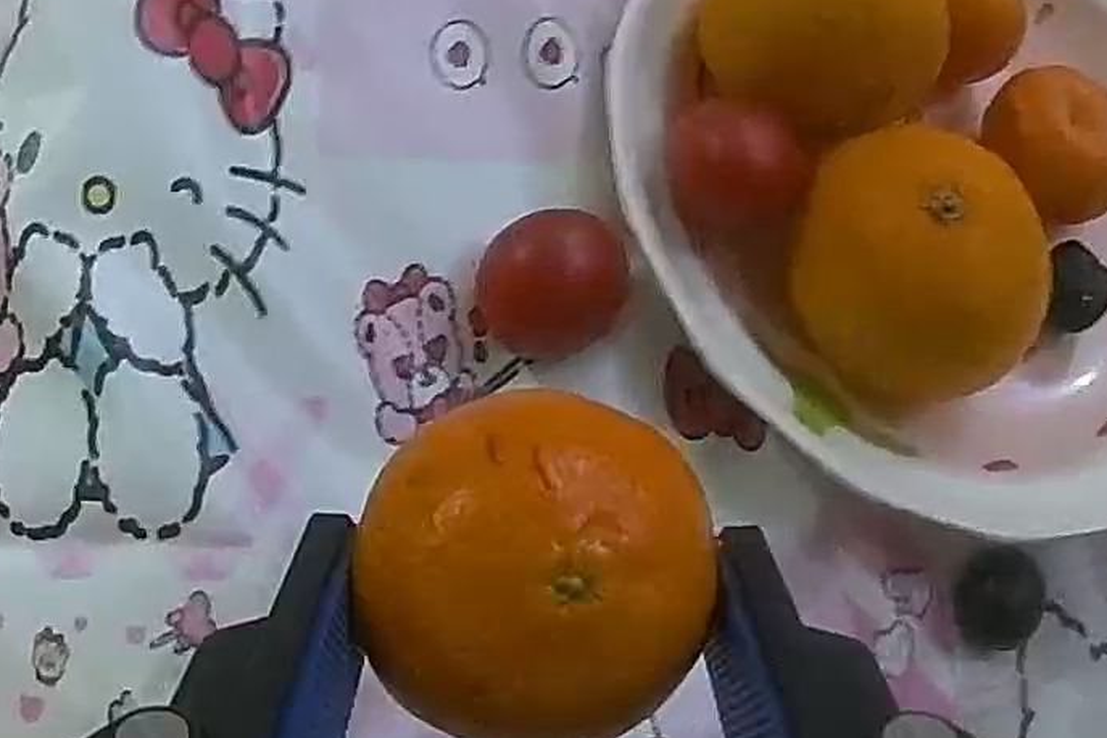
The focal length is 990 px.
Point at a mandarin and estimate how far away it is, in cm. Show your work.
Location: (529, 576)
Edge pixels: (362, 511), (703, 635)
Size in the image = sqrt((703 - 362)**2 + (635 - 511)**2) = 363 px
True size ~ 3.9 cm
Distance = focal length * true size / size in the image = 990 * 3.9 / 363 = 10.6 cm
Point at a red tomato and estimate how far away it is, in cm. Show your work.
Location: (556, 277)
Edge pixels: (479, 312), (625, 254)
Size in the image = sqrt((625 - 479)**2 + (312 - 254)**2) = 157 px
True size ~ 3.3 cm
Distance = focal length * true size / size in the image = 990 * 3.3 / 157 = 20.8 cm
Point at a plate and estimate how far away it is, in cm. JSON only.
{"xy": [1102, 422], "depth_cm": 22.5}
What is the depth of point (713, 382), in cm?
22.1
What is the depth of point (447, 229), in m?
0.221
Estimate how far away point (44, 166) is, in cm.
19.0
